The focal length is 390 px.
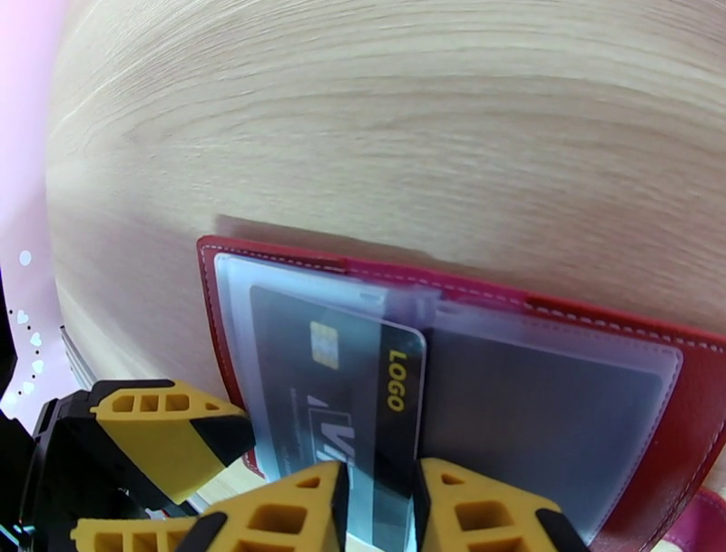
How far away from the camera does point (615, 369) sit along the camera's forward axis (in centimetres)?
6.3

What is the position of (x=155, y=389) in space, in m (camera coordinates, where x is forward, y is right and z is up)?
(0.127, -0.087, -0.041)

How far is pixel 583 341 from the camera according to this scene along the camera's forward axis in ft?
0.217

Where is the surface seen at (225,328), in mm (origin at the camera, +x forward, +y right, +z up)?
(121, -51, -15)

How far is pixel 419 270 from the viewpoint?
0.278ft

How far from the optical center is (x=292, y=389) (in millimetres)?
109

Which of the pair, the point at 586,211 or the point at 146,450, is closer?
the point at 586,211

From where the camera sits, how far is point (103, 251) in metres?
0.201

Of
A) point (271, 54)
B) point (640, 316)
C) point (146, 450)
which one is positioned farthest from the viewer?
point (146, 450)

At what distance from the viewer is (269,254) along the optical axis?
4.13 inches

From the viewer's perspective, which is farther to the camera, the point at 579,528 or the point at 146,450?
the point at 146,450

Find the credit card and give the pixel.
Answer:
(317, 391)

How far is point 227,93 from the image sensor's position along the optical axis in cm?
10.4

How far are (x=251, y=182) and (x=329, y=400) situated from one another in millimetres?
67

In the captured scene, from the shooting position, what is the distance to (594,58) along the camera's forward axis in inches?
2.08

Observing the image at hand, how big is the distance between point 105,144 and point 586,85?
235mm

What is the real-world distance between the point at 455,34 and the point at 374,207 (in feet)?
0.146

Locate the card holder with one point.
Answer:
[703, 399]

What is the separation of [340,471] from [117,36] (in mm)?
250
